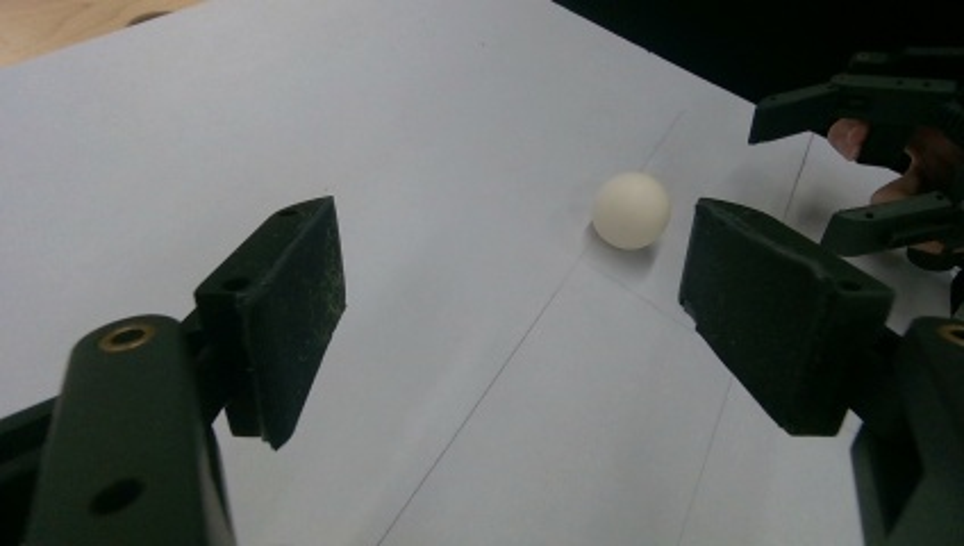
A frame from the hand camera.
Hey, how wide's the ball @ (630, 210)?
3.8 centimeters.
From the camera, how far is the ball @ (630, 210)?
24.4 centimeters.
